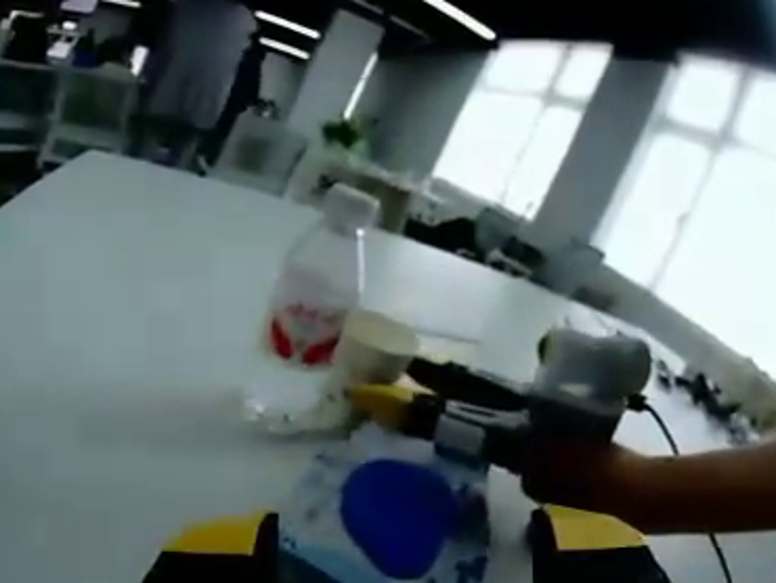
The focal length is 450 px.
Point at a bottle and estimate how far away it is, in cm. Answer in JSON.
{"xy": [317, 290], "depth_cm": 27.1}
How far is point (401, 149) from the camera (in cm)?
518.5
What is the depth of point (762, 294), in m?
1.819
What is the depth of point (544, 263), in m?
2.529
